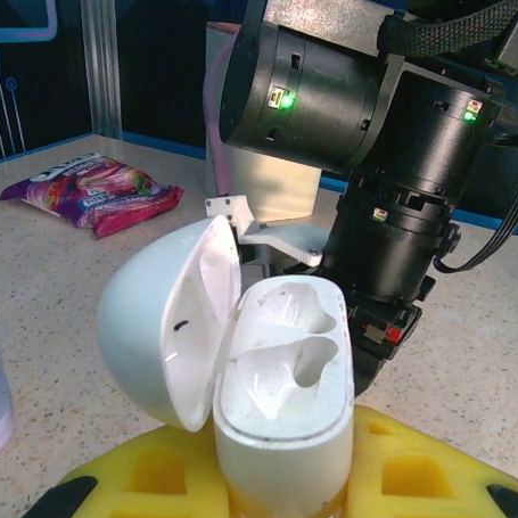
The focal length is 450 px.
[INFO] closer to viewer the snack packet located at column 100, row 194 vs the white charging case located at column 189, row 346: the white charging case
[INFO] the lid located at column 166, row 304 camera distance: 0.059 meters
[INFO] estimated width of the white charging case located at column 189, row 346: 0.044 meters
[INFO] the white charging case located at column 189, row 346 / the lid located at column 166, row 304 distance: 0.009 meters
